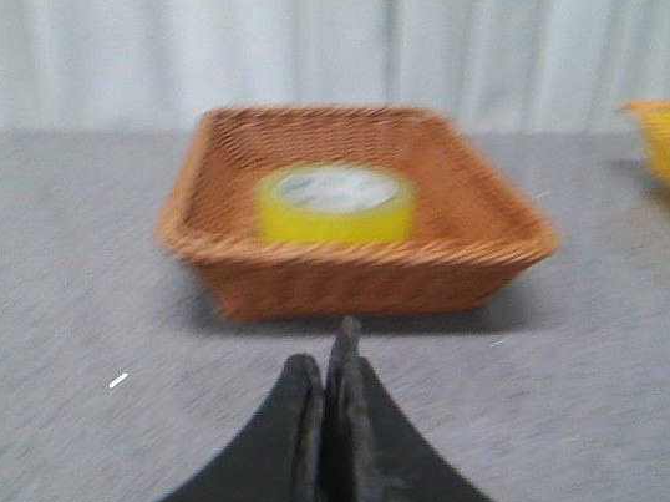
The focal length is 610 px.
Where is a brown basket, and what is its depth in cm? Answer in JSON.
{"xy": [480, 234], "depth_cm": 44.7}
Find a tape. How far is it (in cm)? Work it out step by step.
Location: (339, 212)
Endpoints: (258, 203), (412, 203)
Size in the image = 412 − 258 = 154 px
Physical size ≈ 10.4 cm
Depth = focal length × physical size / size in the image = 610 × 10.4 / 154 = 41.2 cm
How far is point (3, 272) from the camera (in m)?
0.440
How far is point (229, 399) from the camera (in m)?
0.323
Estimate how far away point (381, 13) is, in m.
0.735
